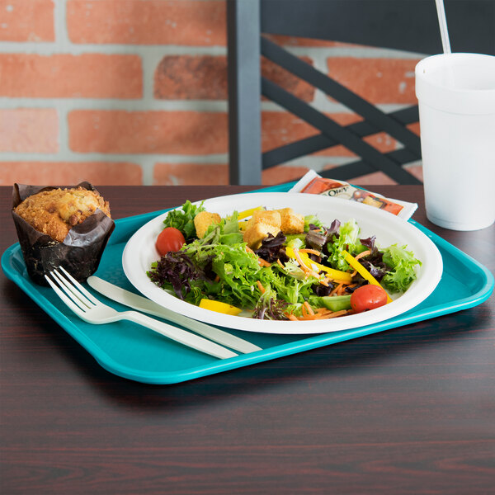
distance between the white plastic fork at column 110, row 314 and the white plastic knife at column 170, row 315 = 43 millimeters
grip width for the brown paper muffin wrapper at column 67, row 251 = 82 millimeters
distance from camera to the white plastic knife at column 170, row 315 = 772 millimeters
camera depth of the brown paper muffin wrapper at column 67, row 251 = 808 millimeters
